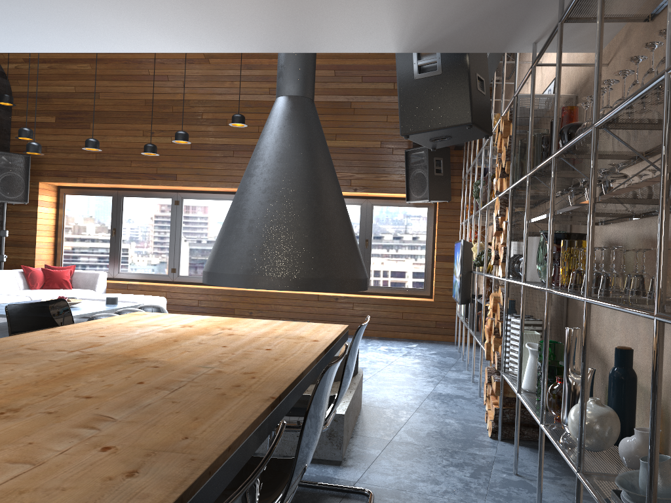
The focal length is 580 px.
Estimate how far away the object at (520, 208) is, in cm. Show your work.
Endpoints: (500, 206), (547, 213)
Real size ≈ 31.1 cm
Apparent size = √((547 − 500)² + (213 − 206)²) = 48 px
Depth = focal length × real size ÷ apparent size = 580 × 31.1 ÷ 48 = 375.8 cm
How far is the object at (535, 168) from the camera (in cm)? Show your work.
Endpoints: (510, 168), (554, 165)
Real size ≈ 27.6 cm
Apparent size = √((554 − 510)² + (168 − 165)²) = 44 px
Depth = focal length × real size ÷ apparent size = 580 × 27.6 ÷ 44 = 363.8 cm
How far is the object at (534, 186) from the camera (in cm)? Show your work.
Endpoints: (504, 186), (550, 187)
Real size ≈ 31.2 cm
Apparent size = √((550 − 504)² + (187 − 186)²) = 46 px
Depth = focal length × real size ÷ apparent size = 580 × 31.2 ÷ 46 = 393.4 cm
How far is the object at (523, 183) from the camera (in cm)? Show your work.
Endpoints: (510, 185), (549, 189)
Real size ≈ 25.3 cm
Apparent size = √((549 − 510)² + (189 − 185)²) = 39 px
Depth = focal length × real size ÷ apparent size = 580 × 25.3 ÷ 39 = 376.3 cm
